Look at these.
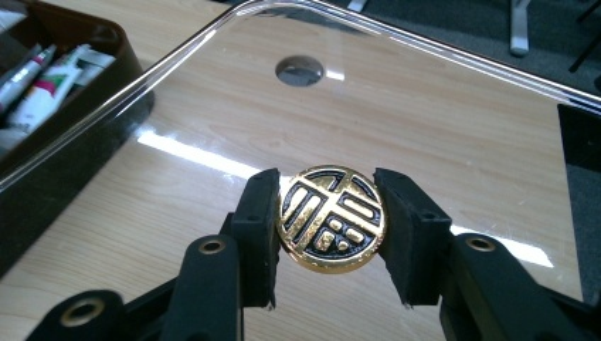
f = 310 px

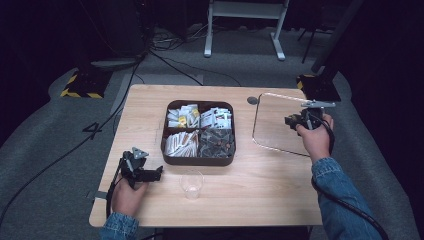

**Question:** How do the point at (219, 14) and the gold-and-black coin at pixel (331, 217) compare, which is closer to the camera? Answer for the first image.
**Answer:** the gold-and-black coin at pixel (331, 217)

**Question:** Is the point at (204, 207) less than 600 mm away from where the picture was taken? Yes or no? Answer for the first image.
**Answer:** yes

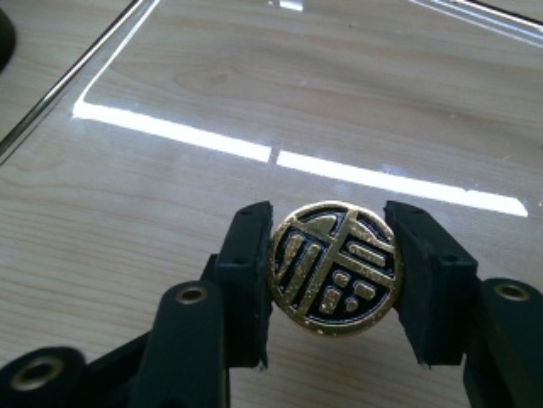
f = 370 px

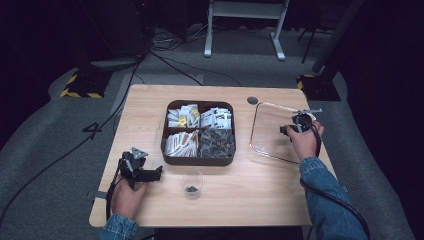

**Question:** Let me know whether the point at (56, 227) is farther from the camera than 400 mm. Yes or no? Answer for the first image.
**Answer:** no

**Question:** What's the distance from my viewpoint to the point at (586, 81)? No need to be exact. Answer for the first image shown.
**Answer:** about 1323 mm

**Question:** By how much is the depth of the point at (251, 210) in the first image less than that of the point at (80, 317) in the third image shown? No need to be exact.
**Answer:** 73 mm

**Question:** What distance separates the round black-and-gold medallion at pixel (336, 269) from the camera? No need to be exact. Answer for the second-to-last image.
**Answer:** about 86 mm

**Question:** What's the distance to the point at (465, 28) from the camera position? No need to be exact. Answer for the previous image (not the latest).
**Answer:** about 192 mm

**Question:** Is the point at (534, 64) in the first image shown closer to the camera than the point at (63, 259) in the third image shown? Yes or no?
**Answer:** no

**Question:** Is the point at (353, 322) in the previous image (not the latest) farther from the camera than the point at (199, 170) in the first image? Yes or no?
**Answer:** no

